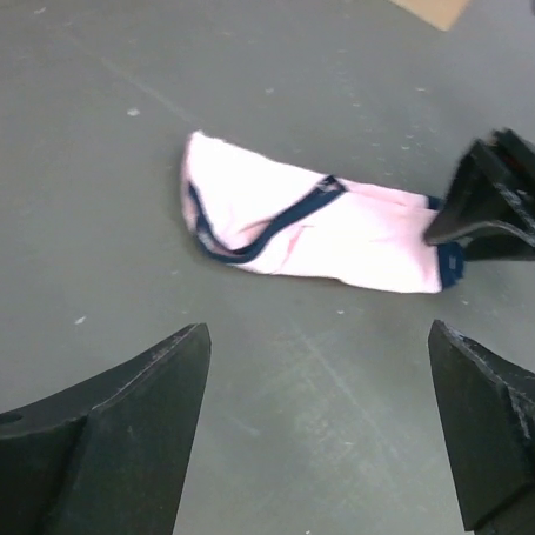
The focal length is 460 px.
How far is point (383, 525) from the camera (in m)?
0.286
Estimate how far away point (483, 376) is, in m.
0.099
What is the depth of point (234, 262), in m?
0.309
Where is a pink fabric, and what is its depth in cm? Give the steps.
Position in the image: (361, 240)
Edge pixels: (182, 189), (461, 268)
Size in the image = sqrt((461 - 182)^2 + (268 - 189)^2) = 290 px
Physical size: about 22.1 cm
Distance from the camera = focal length * physical size / size in the image = 460 * 22.1 / 290 = 35.1 cm
